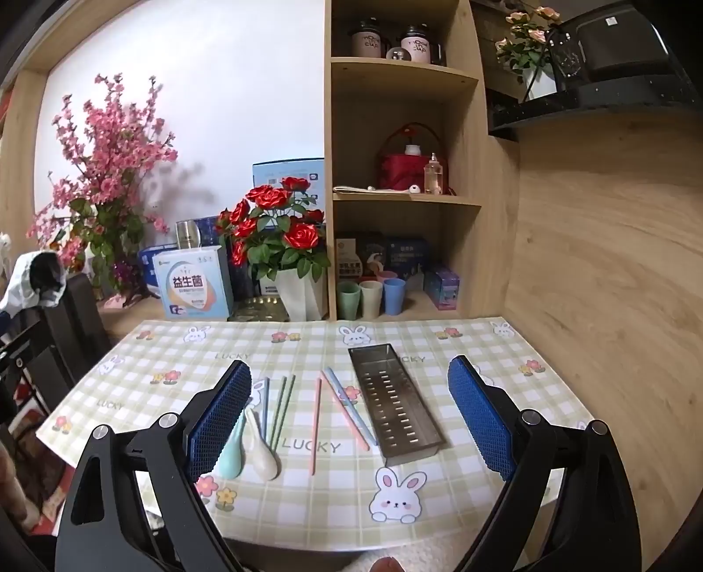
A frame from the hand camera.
Input: Given point x=464, y=148 and point x=148, y=223, return the one closer to the camera.
Output: point x=464, y=148
Input: Distance of point x=268, y=287 from the lens, in inches?
Output: 40.1
Input: Measure point x=148, y=223 to point x=503, y=270, straight line. In inches, please.
Output: 56.9
Input: At what distance from the camera does point x=503, y=270 appear, in inches?
Output: 28.6
Input: Which is farther out, point x=325, y=258 or point x=296, y=372?
Output: point x=325, y=258
